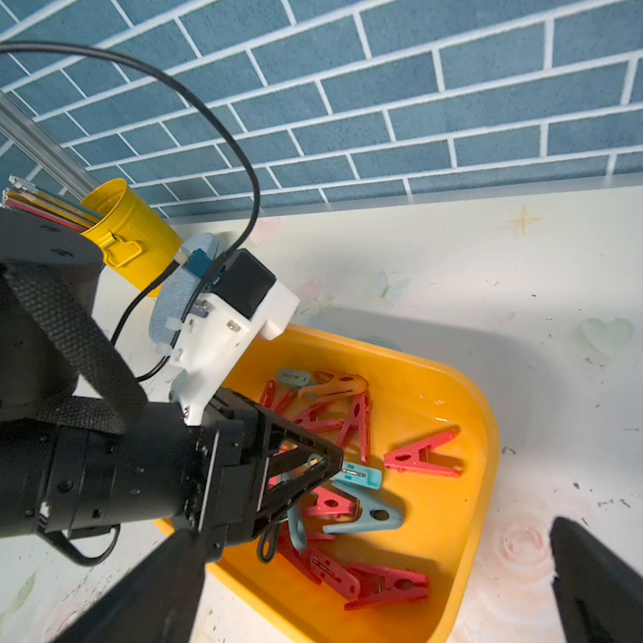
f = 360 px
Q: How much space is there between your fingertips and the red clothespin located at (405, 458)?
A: 7.6 in in a straight line.
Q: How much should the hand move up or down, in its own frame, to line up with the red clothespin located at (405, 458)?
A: It's 4.7 in down.
